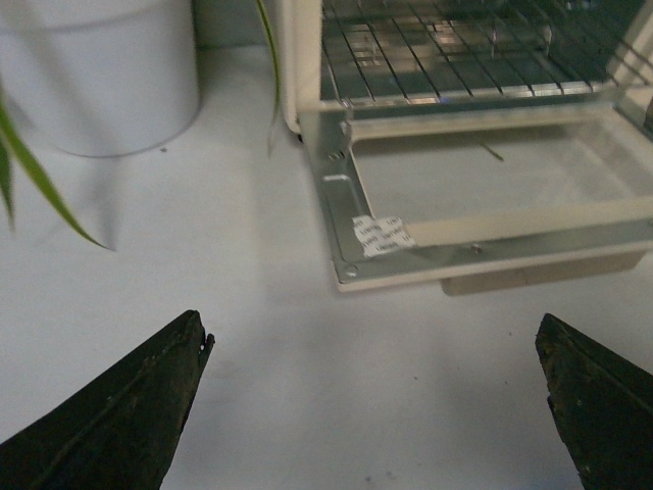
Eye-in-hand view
Would the hand remain short of the oven following a 0.4 m forward move along its axis?
no
Does the oven appear on the left or right relative to the tool tip? Answer in a sentence.
To line up with the oven, the gripper must shift right.
